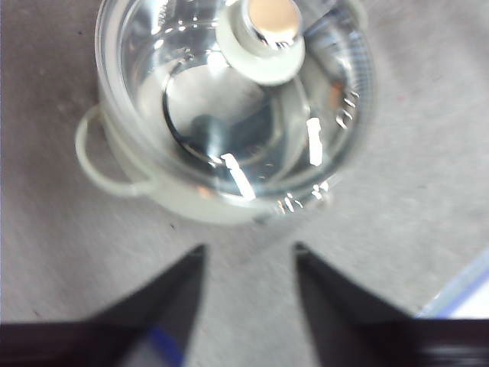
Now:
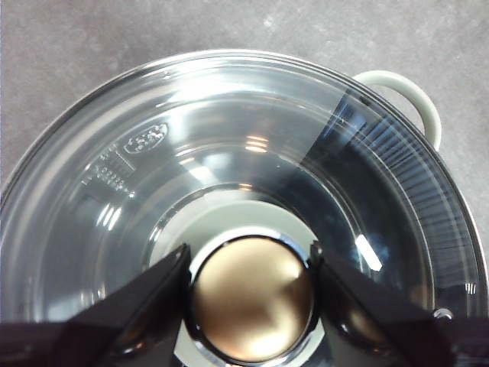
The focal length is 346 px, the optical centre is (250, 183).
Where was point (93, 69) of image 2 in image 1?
out of view
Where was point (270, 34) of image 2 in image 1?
out of view
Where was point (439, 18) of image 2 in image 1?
out of view
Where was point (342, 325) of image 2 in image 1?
on the gripper
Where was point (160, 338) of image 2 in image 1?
on the gripper
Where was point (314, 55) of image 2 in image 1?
out of view
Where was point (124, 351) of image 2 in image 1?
on the gripper
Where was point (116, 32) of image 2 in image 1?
out of view
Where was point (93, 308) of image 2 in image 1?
on the gripper
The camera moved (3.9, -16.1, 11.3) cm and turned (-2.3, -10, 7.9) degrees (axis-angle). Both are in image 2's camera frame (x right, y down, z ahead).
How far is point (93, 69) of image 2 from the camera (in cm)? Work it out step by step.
Match in image 1: out of view, so can't triangulate
Depth by eye ≈ 33.2 cm
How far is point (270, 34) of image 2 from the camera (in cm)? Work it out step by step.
Match in image 1: out of view, so can't triangulate
Depth by eye ≈ 35.7 cm
